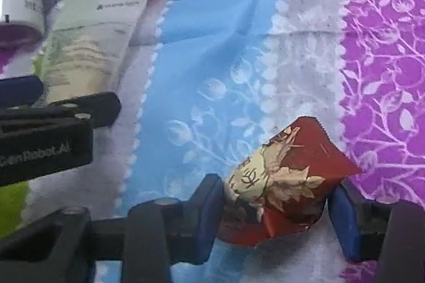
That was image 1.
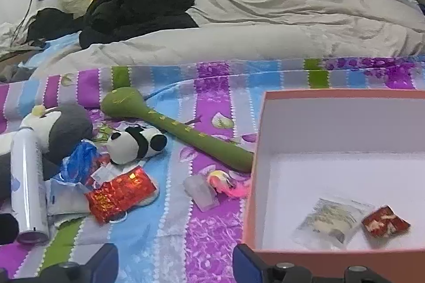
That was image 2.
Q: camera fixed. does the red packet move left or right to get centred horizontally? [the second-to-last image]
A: Left
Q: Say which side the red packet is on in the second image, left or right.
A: Left
